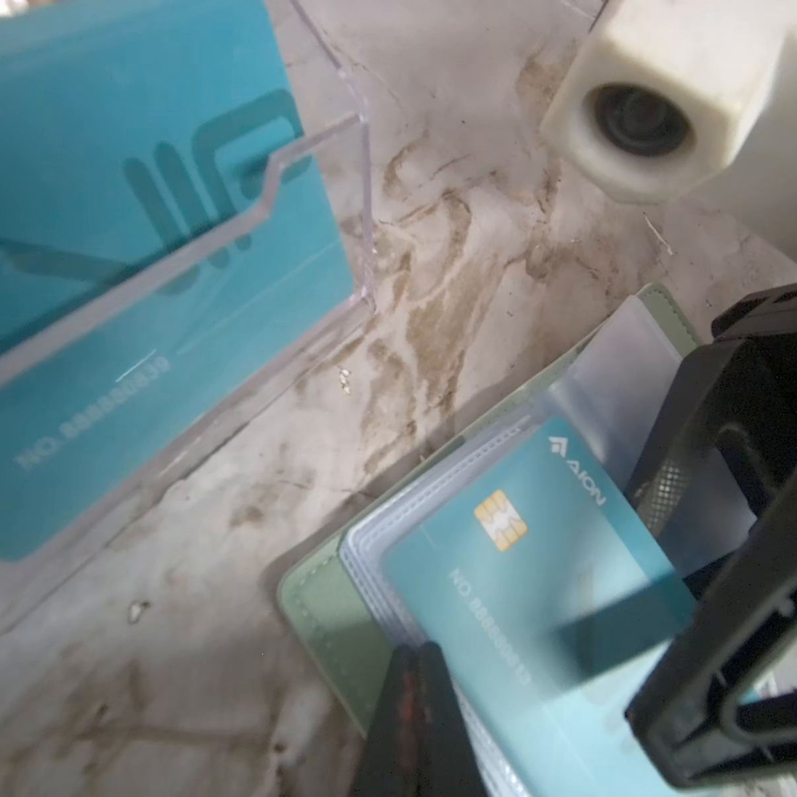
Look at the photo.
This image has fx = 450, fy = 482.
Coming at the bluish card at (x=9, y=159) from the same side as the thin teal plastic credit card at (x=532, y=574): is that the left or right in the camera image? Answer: right
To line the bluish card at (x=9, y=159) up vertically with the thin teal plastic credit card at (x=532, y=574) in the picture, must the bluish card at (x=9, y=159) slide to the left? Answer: no
